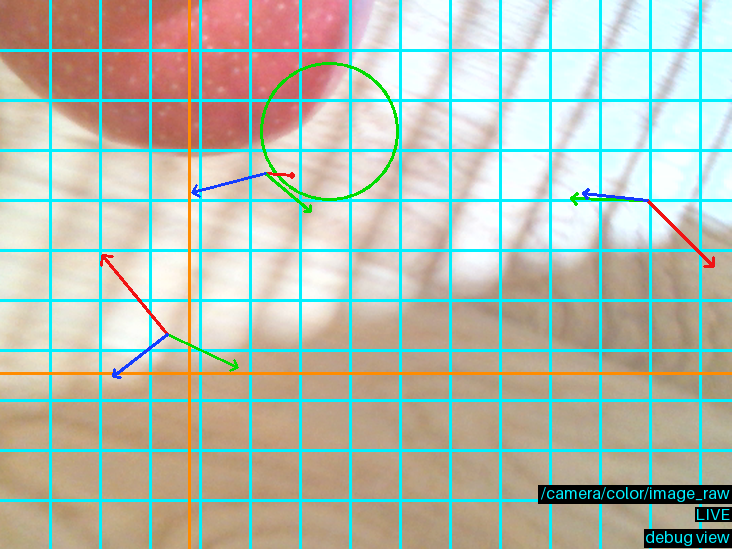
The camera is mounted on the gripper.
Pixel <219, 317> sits 245 mm from the camera.
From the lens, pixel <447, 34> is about 238 mm away.
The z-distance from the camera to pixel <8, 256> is 240 mm.
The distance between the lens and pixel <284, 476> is 251 mm.
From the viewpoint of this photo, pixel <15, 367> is 244 mm away.
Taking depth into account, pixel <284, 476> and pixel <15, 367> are 86 mm apart.
